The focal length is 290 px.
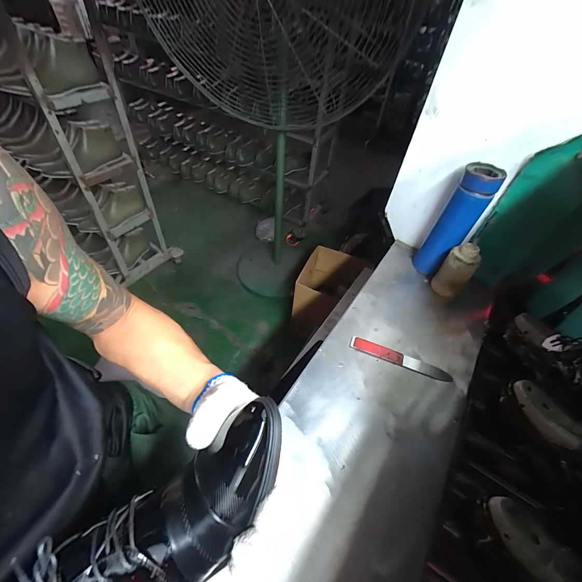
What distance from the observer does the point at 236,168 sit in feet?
6.224

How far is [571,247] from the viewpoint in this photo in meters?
0.516

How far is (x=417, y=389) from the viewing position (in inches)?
18.09

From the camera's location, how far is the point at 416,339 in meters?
0.515

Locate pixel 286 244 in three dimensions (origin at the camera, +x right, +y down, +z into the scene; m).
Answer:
(-0.027, -0.281, 1.772)

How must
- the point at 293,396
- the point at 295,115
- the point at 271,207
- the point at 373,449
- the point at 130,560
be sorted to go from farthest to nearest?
the point at 271,207, the point at 295,115, the point at 293,396, the point at 373,449, the point at 130,560

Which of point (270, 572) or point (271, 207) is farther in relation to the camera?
point (271, 207)

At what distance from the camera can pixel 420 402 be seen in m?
0.444

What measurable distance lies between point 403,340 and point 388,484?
0.741 ft

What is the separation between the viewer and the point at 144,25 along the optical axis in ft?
4.931

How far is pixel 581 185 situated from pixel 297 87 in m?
0.730

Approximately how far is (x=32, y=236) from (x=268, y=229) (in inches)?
58.38

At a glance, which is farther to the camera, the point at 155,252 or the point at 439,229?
the point at 155,252

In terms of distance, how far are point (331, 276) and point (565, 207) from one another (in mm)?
876

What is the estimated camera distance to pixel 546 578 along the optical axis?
292 mm

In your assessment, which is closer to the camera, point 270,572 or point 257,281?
point 270,572

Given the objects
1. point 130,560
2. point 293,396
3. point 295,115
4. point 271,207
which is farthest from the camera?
point 271,207

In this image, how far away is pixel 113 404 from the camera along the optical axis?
0.447 m

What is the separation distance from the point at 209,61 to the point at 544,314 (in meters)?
1.513

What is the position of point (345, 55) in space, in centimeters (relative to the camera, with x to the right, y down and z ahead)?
(14.8, -64.5, 80.2)

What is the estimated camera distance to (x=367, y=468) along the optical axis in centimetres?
38.2

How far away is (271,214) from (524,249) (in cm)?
133.3

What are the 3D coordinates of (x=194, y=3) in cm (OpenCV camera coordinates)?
(-38.1, -114.0, 116.1)
